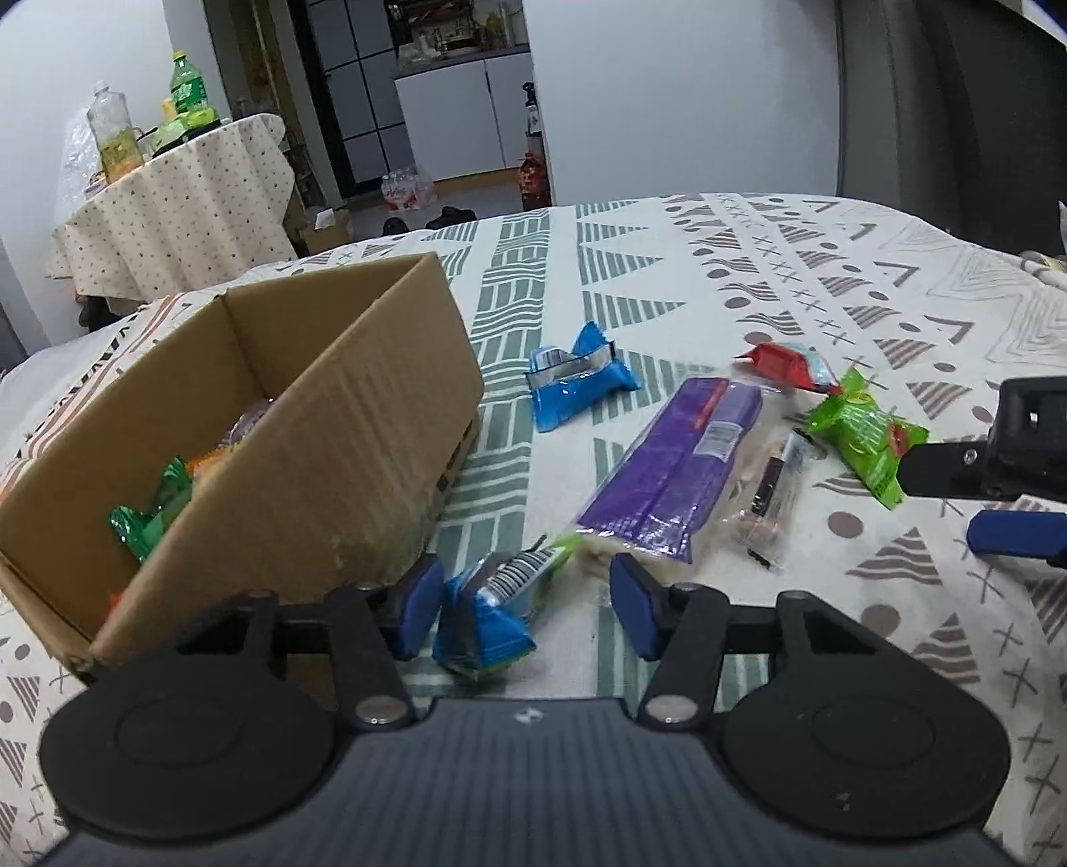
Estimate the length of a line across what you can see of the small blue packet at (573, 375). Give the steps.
Physical span ≈ 3.3 cm
Edges: (560, 348), (588, 406)
Span in the image = sqrt((588 - 560)^2 + (406 - 348)^2) = 64 px
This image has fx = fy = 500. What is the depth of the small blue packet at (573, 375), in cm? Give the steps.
Depth = focal length * physical span / span in the image = 500 * 3.3 / 64 = 25.8 cm
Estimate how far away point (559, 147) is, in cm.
125.7
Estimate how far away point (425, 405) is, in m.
0.19
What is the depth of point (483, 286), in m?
0.41
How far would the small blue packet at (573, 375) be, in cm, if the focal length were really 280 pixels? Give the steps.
Depth = focal length * physical span / span in the image = 280 * 3.3 / 64 = 14.4 cm
